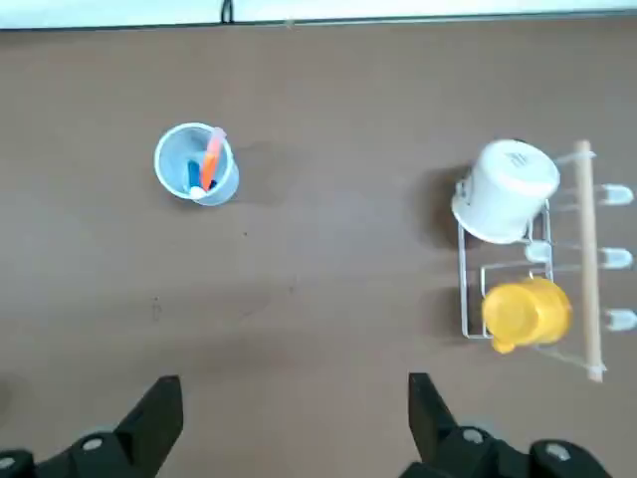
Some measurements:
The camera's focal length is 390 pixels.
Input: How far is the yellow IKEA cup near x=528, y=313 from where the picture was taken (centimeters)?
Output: Maybe 40.0 centimeters.
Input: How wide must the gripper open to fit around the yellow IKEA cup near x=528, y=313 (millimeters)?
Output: roughly 64 millimeters
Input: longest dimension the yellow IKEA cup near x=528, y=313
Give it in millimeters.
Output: 100 millimeters end to end.
